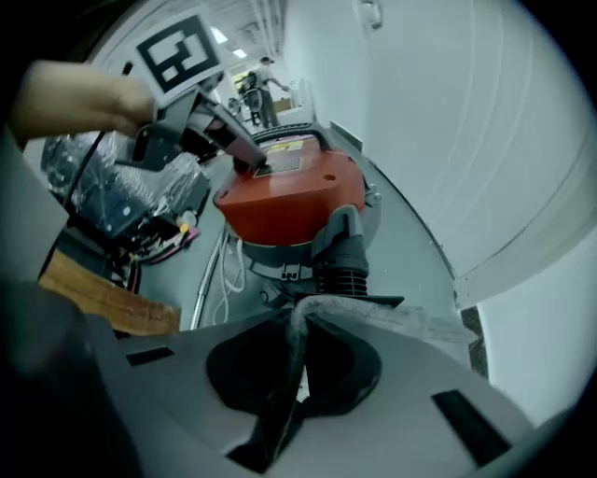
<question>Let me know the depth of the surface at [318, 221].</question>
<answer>139 millimeters</answer>
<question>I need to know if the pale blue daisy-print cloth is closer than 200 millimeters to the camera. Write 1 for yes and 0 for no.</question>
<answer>The camera can't see the pale blue daisy-print cloth from here.</answer>
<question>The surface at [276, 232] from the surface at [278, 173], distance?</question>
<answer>69 millimeters</answer>
